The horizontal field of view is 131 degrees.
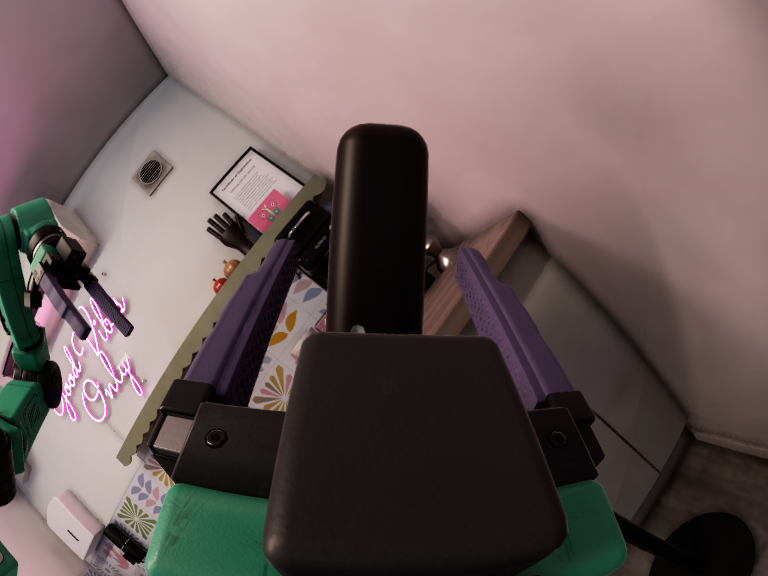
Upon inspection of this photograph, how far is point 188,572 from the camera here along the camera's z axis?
0.030 meters

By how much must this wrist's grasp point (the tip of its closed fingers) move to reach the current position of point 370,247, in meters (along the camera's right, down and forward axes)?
(-0.004, -0.007, 0.019)

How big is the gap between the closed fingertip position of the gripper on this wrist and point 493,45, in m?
0.283

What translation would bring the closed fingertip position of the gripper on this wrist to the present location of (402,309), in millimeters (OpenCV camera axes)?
(14, 27, 21)

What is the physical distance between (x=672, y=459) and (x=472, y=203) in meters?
0.924

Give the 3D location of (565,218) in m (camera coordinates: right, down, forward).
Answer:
(0.267, -0.102, 0.439)

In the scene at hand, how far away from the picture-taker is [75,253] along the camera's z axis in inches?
11.67

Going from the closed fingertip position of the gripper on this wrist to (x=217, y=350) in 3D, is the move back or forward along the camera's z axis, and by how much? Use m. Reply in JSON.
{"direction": "back", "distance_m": 0.080}

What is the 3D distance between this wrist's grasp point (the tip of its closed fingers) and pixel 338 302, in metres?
0.039

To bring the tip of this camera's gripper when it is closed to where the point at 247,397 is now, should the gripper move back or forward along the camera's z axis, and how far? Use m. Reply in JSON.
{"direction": "back", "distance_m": 0.075}

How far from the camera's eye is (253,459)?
51 millimetres

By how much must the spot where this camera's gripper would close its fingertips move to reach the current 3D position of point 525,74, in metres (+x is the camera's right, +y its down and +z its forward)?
(0.151, -0.207, 0.113)

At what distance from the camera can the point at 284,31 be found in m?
0.442

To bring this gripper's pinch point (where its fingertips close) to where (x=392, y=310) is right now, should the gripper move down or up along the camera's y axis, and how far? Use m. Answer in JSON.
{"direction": "down", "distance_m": 0.028}

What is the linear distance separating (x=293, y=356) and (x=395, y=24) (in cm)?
94.2

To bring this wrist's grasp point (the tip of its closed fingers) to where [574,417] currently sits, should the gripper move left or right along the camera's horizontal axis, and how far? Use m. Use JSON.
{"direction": "right", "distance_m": 0.052}

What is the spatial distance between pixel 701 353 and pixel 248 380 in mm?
678

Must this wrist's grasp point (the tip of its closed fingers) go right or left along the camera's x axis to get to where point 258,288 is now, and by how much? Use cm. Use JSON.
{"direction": "left", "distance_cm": 4.3}

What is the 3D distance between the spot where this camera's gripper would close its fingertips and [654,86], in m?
0.285

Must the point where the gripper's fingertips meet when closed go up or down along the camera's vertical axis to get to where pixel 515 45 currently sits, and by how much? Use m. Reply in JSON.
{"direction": "up", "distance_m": 0.225}
